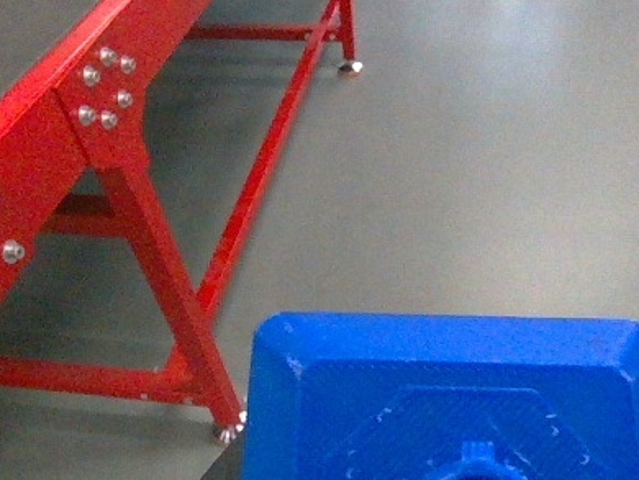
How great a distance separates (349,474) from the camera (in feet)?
0.208

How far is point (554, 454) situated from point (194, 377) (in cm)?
104.9

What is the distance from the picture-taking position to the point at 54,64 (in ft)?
2.081

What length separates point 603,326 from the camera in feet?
0.225

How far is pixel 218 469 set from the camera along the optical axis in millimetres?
79

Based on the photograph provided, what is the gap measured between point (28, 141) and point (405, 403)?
1.918 ft

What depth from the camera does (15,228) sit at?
566 millimetres

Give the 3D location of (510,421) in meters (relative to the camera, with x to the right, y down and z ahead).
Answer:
(0.019, 0.018, 0.063)

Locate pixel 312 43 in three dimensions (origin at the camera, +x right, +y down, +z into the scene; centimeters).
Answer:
(-1.9, -59.4, 204.0)

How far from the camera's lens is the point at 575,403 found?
0.062 metres

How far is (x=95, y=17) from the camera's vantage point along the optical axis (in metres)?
0.693

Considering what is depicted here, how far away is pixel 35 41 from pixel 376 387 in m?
0.665

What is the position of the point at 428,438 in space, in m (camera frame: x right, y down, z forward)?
(0.011, 0.019, 0.063)

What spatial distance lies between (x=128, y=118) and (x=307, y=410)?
28.04 inches

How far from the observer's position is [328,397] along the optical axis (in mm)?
65

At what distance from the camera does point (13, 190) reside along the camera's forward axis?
1.845 feet
